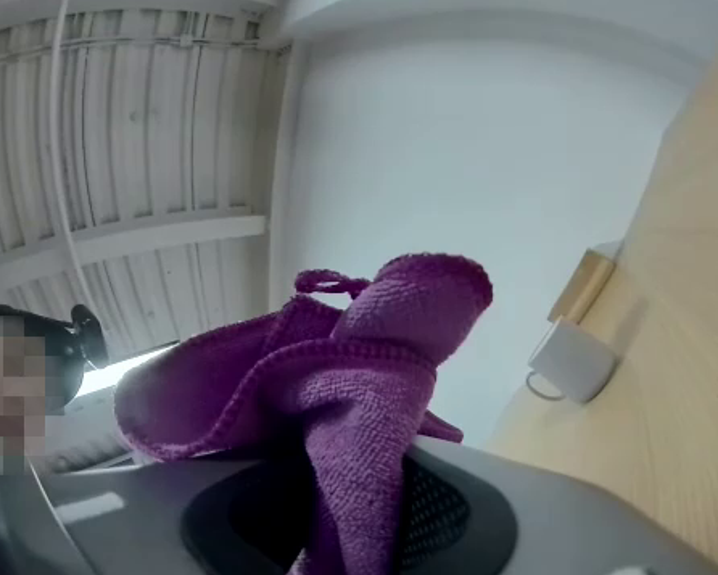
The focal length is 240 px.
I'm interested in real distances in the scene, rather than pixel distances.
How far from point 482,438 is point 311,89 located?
6.986 ft

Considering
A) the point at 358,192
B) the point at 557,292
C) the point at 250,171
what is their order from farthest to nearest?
the point at 250,171 > the point at 358,192 > the point at 557,292

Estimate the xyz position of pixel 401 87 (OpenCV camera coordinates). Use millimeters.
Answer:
(180, -857, 895)

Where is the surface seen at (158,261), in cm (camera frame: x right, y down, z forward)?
(-155.0, -23.3, 158.8)

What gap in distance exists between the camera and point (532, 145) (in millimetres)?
622

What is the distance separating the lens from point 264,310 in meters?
2.17

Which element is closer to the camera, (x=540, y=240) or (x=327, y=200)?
(x=540, y=240)

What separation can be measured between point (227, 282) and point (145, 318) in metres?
0.79

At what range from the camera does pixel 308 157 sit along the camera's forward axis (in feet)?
4.76

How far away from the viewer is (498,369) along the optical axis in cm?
84.0

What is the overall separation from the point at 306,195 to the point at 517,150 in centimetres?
122.2

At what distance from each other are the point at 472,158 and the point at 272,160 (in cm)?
130.8

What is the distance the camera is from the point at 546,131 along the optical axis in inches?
22.71

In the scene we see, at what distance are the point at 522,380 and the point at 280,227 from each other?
5.765 feet

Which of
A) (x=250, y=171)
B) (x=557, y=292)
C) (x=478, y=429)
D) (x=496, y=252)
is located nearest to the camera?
(x=557, y=292)

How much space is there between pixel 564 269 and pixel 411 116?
81.3 centimetres

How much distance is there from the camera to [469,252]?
0.86 metres

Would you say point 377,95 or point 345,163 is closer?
point 377,95

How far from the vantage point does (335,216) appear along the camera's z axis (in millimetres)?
1374

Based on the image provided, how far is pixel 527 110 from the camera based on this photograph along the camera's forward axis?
0.60m

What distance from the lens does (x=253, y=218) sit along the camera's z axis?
5.587 feet

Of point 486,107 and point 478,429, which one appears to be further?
point 478,429

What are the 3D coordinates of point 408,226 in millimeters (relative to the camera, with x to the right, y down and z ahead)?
(212, -268, 1045)
